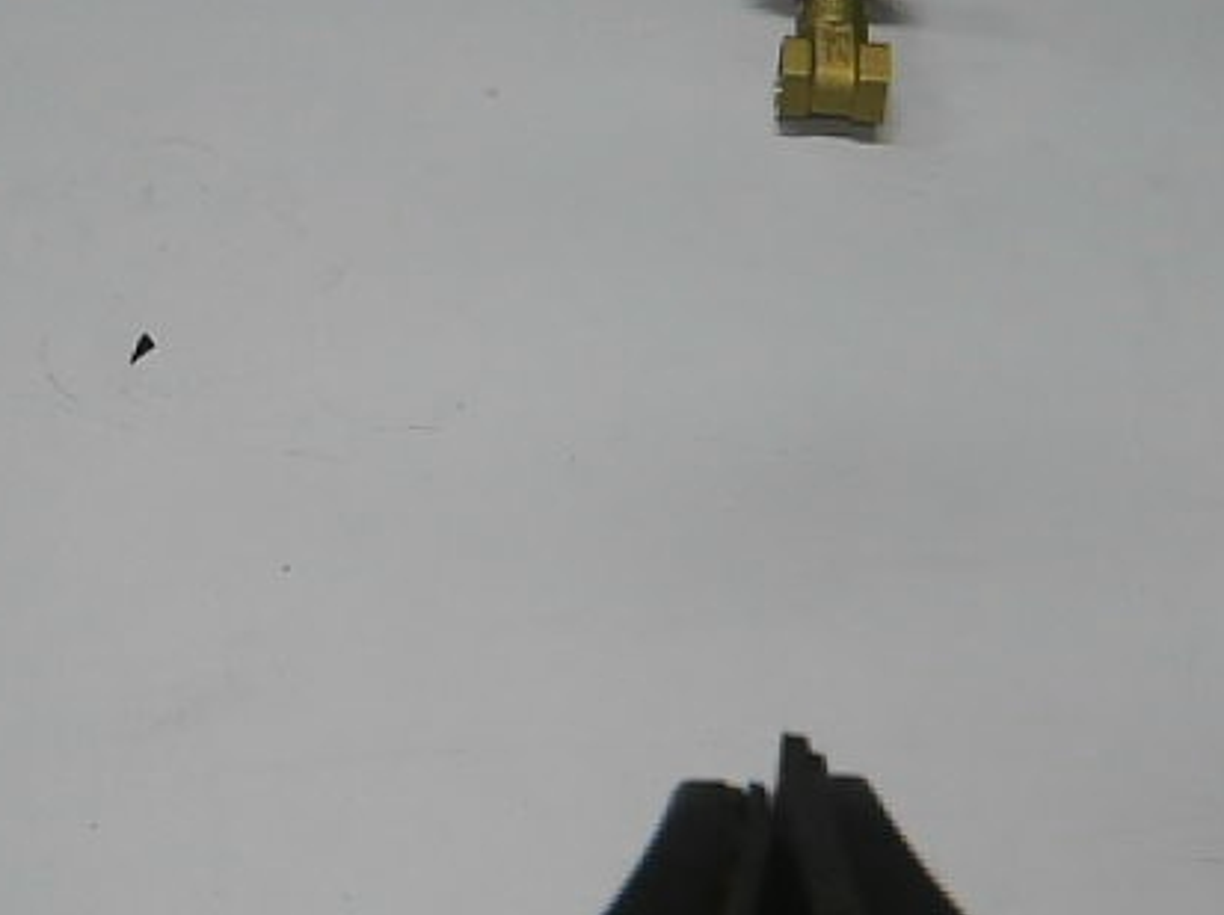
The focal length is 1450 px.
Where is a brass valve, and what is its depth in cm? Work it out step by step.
Position in the image: (834, 72)
Edges: (790, 35), (882, 42)
Span in the image = sqrt((882 - 790)**2 + (42 - 35)**2) = 92 px
Real span ~ 2.9 cm
Depth = focal length * real span / span in the image = 1450 * 2.9 / 92 = 45.7 cm
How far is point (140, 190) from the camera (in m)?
0.421
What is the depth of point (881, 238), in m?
0.441
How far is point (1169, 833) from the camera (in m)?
0.342
